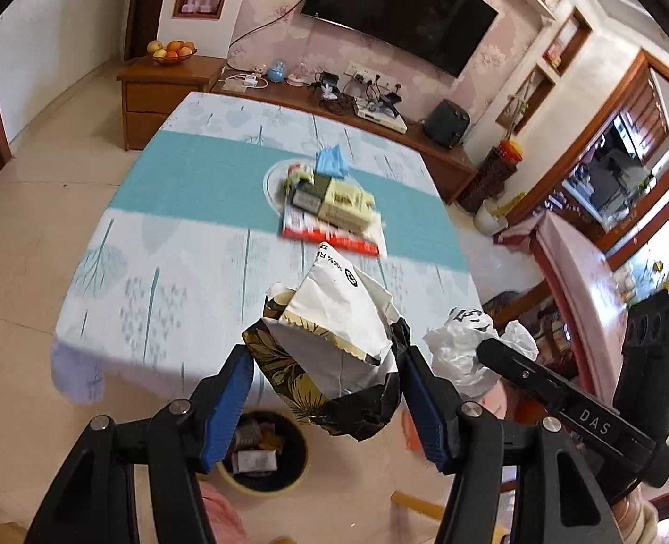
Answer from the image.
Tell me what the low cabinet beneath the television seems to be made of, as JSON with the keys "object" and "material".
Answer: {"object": "low cabinet", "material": "wood"}
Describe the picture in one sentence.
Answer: A two-fingered gripper holds a crumpled, patterned piece of packaging in a living room, in front of a table with a white and teal cloth and an open bin on the floor.
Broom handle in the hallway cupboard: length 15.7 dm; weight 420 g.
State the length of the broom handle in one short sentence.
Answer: The broom handle is 15.7 dm long.
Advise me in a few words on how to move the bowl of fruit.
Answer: Keep it level with both hands.
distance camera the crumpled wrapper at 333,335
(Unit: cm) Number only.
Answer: 9.5
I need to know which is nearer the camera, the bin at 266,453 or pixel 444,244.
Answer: pixel 444,244
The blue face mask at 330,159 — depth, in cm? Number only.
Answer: 55.5
